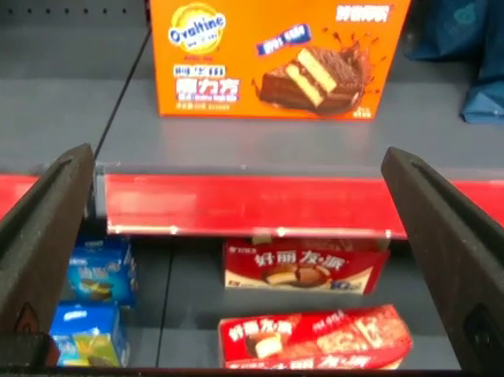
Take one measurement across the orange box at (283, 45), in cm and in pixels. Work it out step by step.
Real size ≈ 18.0 cm
Opposite edges: (154, 43), (395, 47)
Apparent size = √((395 − 154)² + (47 − 43)²) = 241 px
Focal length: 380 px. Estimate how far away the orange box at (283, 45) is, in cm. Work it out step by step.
Distance = focal length × real size / apparent size = 380 × 18.0 / 241 = 28.4 cm
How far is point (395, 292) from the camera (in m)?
0.66
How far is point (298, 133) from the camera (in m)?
0.30
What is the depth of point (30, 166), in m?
0.27
